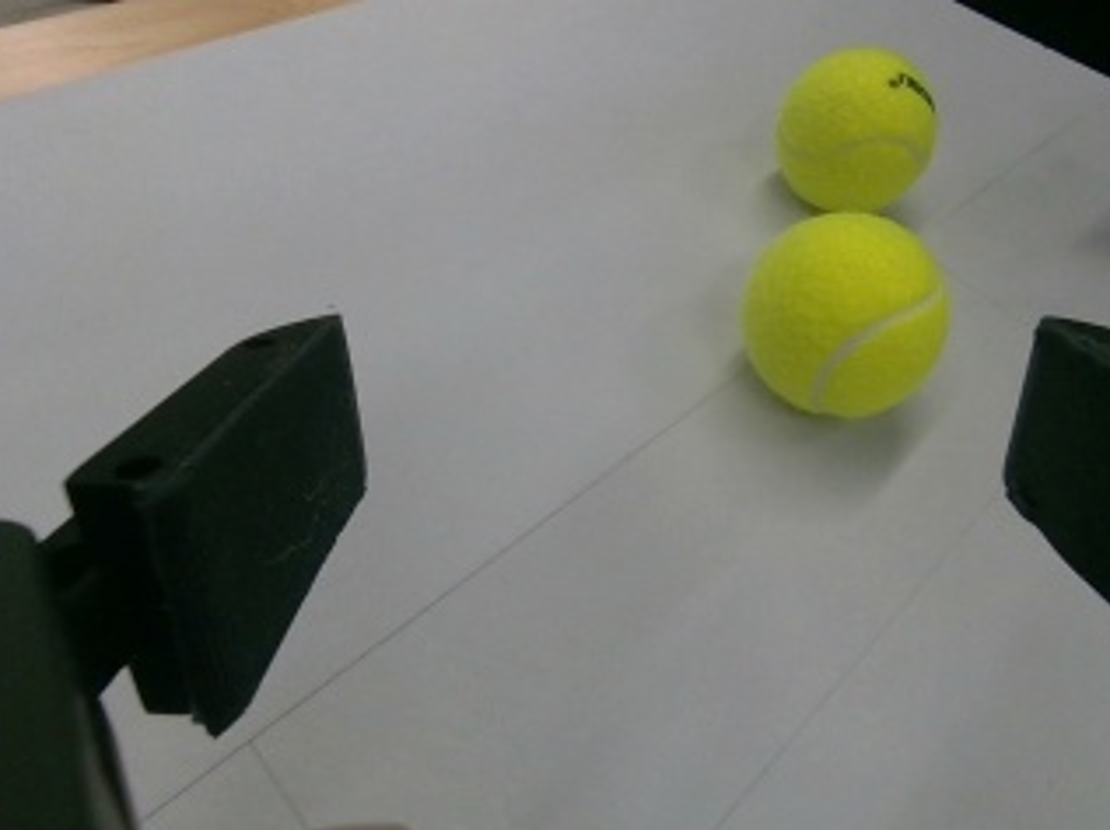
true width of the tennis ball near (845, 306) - 2.4 in
